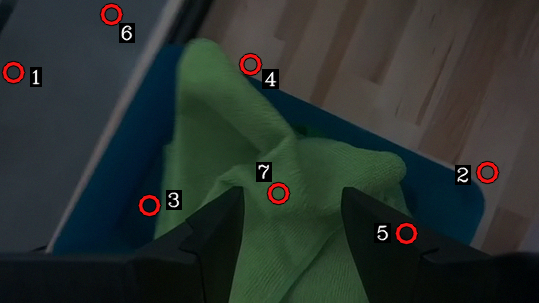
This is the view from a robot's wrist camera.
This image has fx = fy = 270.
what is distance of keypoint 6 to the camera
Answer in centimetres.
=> I'd estimate 120.5 centimetres.
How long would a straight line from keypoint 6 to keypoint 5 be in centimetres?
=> Straight line: 150.6 centimetres.
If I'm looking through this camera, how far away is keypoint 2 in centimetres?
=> It's about 24.5 centimetres away.
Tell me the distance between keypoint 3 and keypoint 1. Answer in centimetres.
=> Straight line: 148.1 centimetres.
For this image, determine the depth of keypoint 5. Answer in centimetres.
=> Estimated at 6.8 centimetres.
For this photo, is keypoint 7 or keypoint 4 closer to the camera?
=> Pretty sure it's keypoint 7.
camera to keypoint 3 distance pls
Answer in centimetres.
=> Somewhere near 25.1 centimetres.
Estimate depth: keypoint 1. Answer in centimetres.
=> That's 121.3 centimetres.
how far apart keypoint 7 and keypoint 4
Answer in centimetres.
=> 16.7 centimetres
